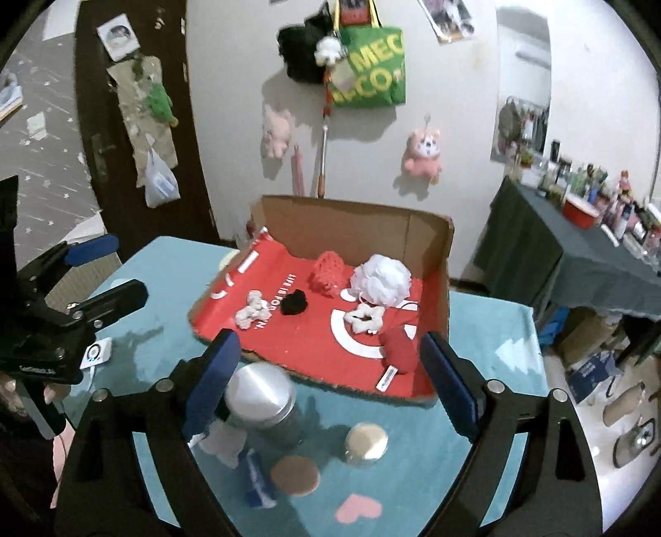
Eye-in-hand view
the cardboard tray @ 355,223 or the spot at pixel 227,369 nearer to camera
The spot at pixel 227,369
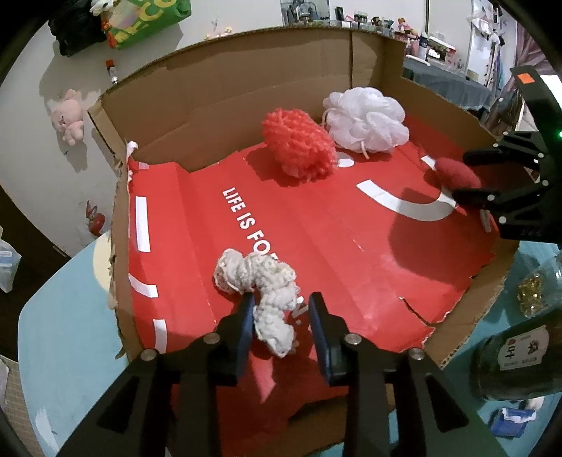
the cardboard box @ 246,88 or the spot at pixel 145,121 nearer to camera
The spot at pixel 145,121
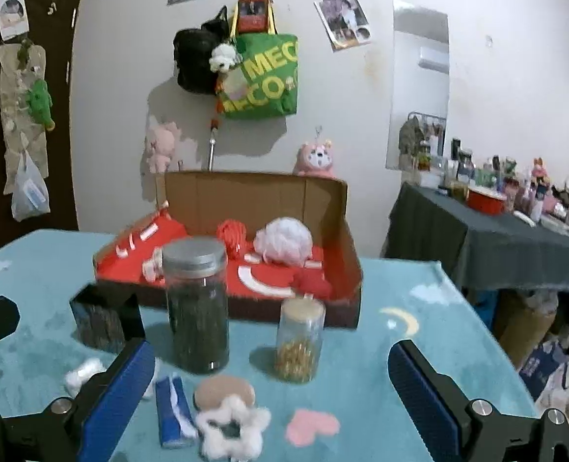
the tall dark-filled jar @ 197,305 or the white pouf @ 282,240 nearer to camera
The tall dark-filled jar
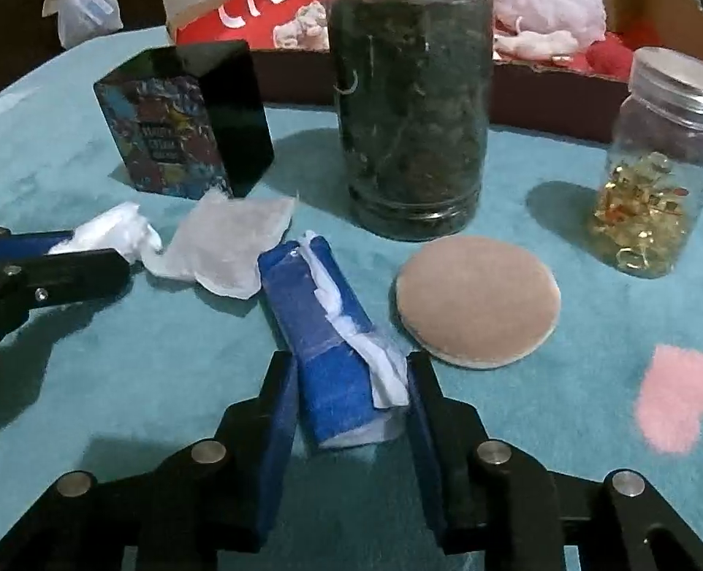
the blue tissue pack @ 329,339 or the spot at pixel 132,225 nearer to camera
The blue tissue pack @ 329,339
